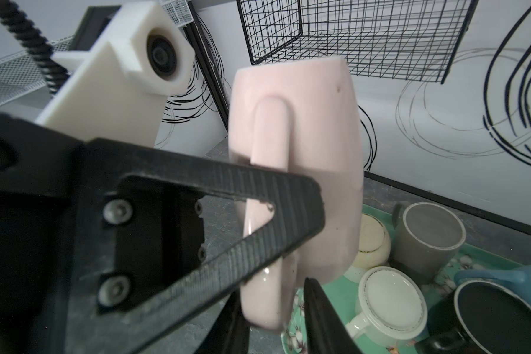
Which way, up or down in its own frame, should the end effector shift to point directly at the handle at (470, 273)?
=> down
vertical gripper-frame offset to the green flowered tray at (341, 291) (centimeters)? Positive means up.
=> -24.5
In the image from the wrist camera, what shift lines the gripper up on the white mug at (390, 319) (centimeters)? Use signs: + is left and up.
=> (-14.7, -17.9)
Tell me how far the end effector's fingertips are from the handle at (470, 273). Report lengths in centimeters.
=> 35.2
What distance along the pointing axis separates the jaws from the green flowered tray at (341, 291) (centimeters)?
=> 16.6
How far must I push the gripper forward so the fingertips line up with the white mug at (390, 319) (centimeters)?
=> 8.5
